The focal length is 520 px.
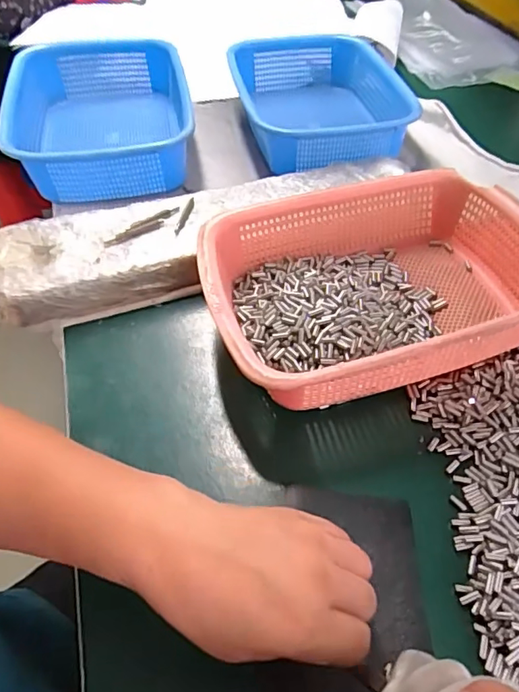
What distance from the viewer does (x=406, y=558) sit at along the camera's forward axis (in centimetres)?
33.5

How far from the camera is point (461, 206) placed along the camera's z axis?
1.722 feet

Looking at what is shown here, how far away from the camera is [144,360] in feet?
1.536

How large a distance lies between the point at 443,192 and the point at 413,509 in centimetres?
32.9

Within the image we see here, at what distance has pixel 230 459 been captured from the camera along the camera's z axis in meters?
0.397

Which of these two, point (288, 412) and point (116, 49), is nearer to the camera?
point (288, 412)

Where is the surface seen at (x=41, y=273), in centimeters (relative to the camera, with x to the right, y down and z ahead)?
(-19.1, -6.3, 48.6)

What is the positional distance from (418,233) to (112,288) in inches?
12.46

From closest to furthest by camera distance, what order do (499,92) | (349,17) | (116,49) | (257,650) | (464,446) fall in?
(257,650)
(464,446)
(116,49)
(499,92)
(349,17)

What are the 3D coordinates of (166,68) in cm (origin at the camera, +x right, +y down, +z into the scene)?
(-12.3, -37.6, 74.2)

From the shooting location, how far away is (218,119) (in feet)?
2.513

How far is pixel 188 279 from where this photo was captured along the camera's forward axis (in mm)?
514

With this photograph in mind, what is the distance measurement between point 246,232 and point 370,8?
72.2 cm

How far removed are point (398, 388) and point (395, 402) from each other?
12 mm

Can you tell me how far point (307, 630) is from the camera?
0.804ft

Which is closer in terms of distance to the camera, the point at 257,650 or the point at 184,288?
the point at 257,650

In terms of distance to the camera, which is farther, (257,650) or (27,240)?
(27,240)

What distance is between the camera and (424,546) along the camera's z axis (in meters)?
0.341

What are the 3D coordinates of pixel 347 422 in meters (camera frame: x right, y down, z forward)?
(0.072, 0.063, 0.418)

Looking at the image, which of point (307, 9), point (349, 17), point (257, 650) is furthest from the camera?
point (307, 9)

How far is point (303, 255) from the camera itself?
0.534 metres

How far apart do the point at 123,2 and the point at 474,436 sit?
1.032 metres

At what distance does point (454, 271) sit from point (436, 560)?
0.296 metres
